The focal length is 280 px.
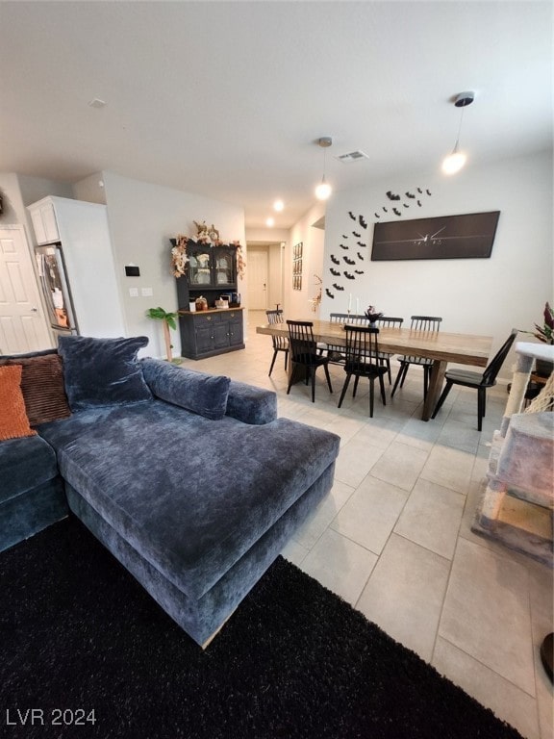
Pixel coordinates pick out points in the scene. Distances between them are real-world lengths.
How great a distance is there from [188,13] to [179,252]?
312cm

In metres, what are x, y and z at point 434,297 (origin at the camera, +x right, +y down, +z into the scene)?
(2.34, -1.07, 4.13)

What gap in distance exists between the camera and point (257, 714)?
0.91m

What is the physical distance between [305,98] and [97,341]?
249cm

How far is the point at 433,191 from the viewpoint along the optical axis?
385 cm

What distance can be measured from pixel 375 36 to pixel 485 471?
294cm

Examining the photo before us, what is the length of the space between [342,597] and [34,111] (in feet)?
13.8

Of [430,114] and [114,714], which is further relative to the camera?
[430,114]

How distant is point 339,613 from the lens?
3.87ft

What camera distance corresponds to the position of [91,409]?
192 cm

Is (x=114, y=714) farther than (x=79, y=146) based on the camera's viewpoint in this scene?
No

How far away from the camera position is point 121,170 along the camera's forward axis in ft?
12.4

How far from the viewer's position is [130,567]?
3.96ft

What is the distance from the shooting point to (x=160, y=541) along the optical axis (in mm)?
979

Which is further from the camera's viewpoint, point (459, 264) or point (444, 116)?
point (459, 264)

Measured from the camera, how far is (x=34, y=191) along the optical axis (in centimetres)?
395

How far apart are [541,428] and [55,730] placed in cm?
209

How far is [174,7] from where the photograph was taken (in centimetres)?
148

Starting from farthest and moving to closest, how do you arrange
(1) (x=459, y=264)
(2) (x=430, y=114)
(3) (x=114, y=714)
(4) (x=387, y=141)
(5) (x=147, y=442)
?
1. (1) (x=459, y=264)
2. (4) (x=387, y=141)
3. (2) (x=430, y=114)
4. (5) (x=147, y=442)
5. (3) (x=114, y=714)

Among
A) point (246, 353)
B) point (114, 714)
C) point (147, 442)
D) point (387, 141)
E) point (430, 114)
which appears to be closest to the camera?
point (114, 714)

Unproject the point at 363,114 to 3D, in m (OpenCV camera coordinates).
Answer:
(0.75, -2.24, 2.44)

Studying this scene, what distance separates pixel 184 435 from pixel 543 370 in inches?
136

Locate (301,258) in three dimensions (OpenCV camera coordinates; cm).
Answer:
(62, -281, 702)
